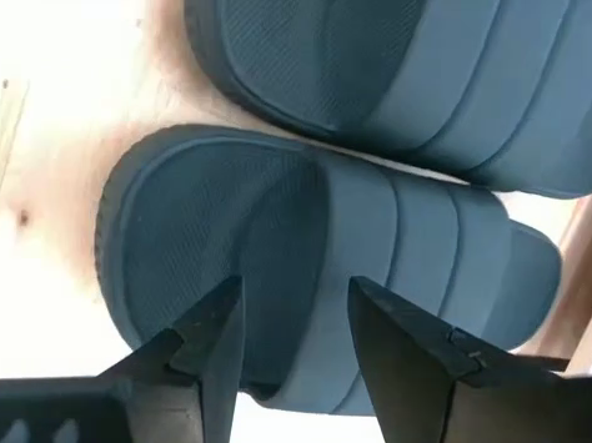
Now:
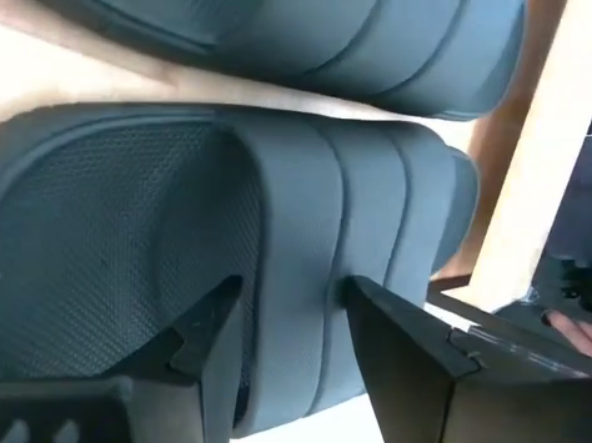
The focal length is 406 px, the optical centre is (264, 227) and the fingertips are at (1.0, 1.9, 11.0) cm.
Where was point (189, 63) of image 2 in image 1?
[311, 137]
